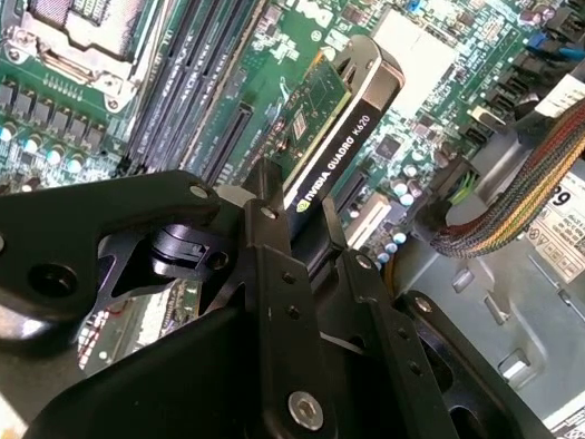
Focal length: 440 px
Find the distance between pixel (330,352) and the camera. Measure in inches. -> 3.6 in.
Pixel (493,192) — depth? Measure in inches. -> 9.8 in.
In terms of distance to the camera, which is greater: pixel (293,282) or pixel (318,197)? -> Pixel (318,197).
Using depth, how far is pixel (330,352) from pixel (293,282)? Measure in inches. -> 0.6 in.
